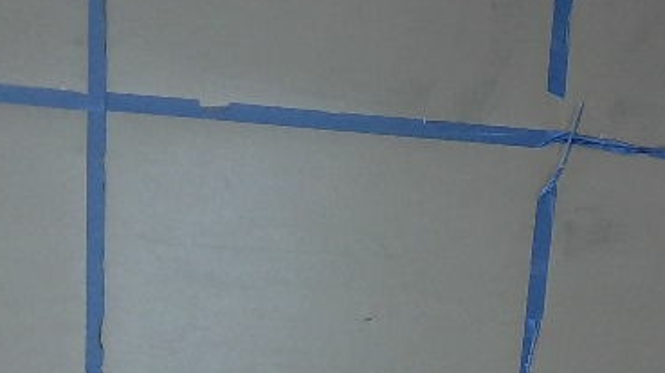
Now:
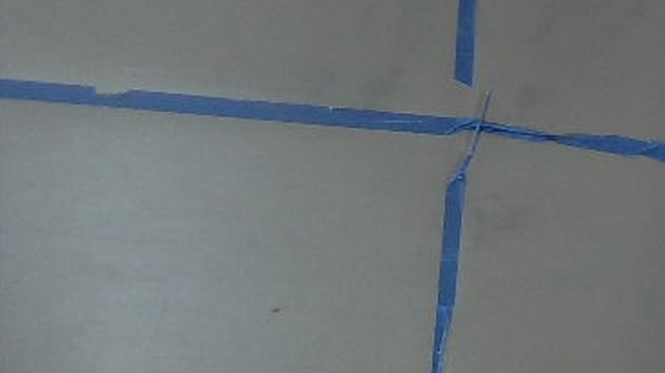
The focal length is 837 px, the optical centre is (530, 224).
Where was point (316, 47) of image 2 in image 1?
[411, 60]
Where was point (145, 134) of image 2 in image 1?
[245, 145]
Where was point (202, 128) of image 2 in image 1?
[300, 140]
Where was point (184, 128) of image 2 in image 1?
[282, 140]
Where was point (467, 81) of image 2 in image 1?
[560, 94]
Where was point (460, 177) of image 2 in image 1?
[551, 190]
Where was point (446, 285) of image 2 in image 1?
[535, 298]
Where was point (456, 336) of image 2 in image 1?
[545, 348]
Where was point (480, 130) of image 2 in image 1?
[572, 143]
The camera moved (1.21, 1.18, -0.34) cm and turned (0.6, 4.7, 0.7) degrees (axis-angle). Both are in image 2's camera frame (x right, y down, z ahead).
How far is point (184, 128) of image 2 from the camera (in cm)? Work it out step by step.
Same point in image 1: (282, 140)
Lens distortion: small
Corrected for the turn = (282, 140) rotated by (-0.6, -4.7, -0.7) degrees = (205, 150)
Parallax in y = 150 - 128 = 22 px
Pixels from centre = 150 - 224 = -74 px
Depth = (focal length * move down - pixels from centre * move ahead) / parallax = (837 * 1.18 - (-74) * (-0.34)) / 22 = (987.66 - 25.16) / 22 = 962.5 / 22 = 43.8 cm
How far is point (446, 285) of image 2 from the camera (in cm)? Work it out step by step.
Same point in image 1: (535, 298)
Lens distortion: small
Corrected for the turn = (535, 298) rotated by (-0.6, -4.7, -0.7) degrees = (467, 307)
Parallax in y = 307 - 285 = 22 px
Pixels from centre = 307 - 224 = 83 px
Depth = (focal length * move down - pixels from centre * move ahead) / parallax = (837 * 1.18 - 83 * (-0.34)) / 22 = (987.66 - (-28.22)) / 22 = 1015.88 / 22 = 46.2 cm
